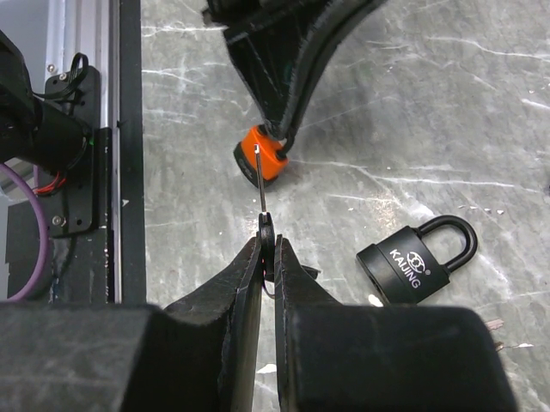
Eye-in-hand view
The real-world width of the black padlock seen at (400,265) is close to 50 mm.
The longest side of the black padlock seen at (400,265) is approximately 90 mm.
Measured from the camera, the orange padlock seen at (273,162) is 281 mm away.
